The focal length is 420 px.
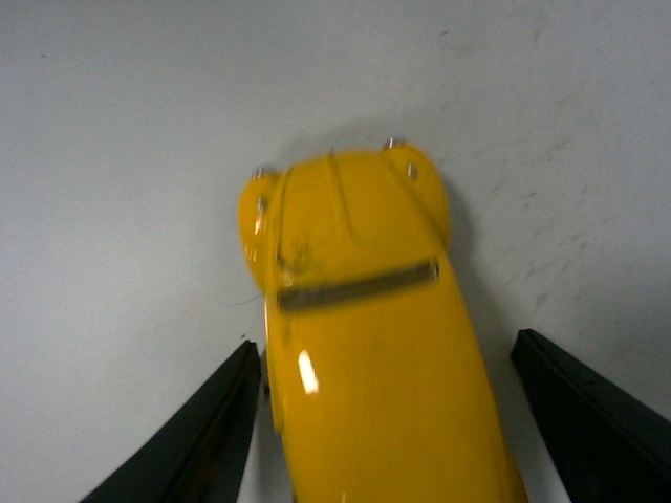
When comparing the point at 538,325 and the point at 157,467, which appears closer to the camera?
the point at 157,467

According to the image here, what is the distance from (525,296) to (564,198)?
0.031m

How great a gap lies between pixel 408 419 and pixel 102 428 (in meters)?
0.081

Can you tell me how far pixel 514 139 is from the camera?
12.1 centimetres

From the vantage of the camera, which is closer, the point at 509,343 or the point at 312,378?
the point at 312,378

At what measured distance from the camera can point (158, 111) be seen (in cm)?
12.7

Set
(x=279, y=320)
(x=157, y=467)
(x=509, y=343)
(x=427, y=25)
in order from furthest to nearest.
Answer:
(x=427, y=25) → (x=509, y=343) → (x=279, y=320) → (x=157, y=467)

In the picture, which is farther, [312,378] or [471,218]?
[471,218]

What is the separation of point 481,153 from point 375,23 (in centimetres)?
5.4

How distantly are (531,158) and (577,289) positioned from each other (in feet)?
0.127

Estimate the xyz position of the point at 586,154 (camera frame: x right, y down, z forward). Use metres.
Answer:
(0.072, -0.029, 0.118)

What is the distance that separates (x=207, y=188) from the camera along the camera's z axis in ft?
0.392

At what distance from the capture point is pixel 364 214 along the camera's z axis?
88 mm

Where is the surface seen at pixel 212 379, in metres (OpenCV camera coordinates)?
(-0.025, 0.025, 0.085)

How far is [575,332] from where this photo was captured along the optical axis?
0.350 feet

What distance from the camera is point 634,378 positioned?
0.104m

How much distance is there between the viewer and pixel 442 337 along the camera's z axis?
3.17 inches

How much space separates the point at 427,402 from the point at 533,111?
9.3 cm

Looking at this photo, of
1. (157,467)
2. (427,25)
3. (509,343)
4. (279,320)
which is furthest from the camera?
(427,25)

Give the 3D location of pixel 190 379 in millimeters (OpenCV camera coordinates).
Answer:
(-38, 32, 107)

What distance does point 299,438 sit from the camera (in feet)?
0.253

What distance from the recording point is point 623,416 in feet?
0.231

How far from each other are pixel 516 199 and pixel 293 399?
0.082 m
